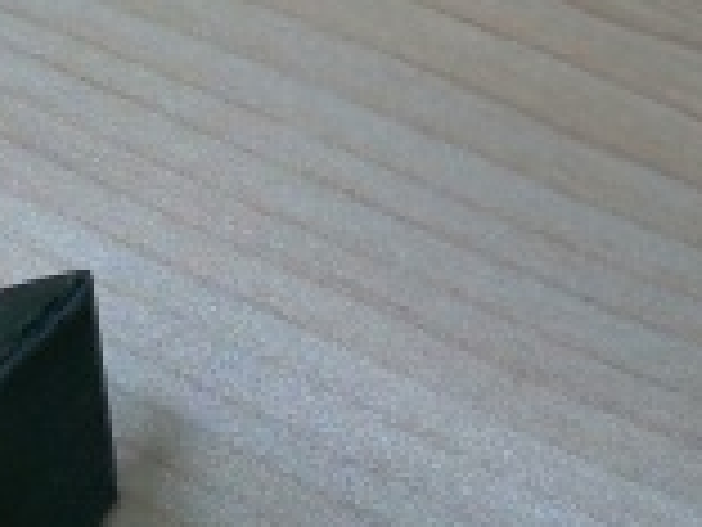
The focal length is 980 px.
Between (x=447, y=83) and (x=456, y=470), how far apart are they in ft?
0.158

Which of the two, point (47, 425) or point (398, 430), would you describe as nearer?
point (47, 425)

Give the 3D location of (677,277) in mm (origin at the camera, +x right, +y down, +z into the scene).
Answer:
(36, 1, 106)

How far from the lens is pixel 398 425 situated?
0.102 m

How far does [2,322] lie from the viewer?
80 millimetres

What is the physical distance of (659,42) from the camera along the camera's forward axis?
4.72 inches

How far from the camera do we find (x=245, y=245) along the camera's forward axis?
0.113 m

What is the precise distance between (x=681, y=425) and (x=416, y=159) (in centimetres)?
4.3

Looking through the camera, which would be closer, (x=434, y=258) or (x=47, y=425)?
(x=47, y=425)

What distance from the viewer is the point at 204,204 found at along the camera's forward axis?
11.6 cm

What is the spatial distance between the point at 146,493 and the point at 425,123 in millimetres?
52

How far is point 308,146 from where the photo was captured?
0.118 metres

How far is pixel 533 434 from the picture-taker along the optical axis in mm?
100

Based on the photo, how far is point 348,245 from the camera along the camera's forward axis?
0.112m

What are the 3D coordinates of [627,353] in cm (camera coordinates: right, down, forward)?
(3.0, 1.0, 10.2)

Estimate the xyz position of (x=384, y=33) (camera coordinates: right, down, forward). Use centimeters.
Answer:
(0.5, -2.9, 12.5)

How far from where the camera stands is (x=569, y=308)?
106 millimetres

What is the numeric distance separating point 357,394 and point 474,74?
0.043 meters

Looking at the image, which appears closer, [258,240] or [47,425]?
[47,425]

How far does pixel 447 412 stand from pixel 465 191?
27 mm
